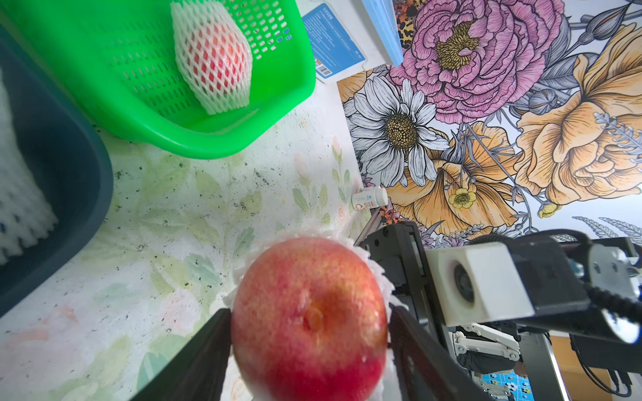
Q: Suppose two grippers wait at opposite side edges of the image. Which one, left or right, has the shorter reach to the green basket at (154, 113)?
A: Left
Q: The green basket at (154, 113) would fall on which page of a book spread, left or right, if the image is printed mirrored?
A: Right
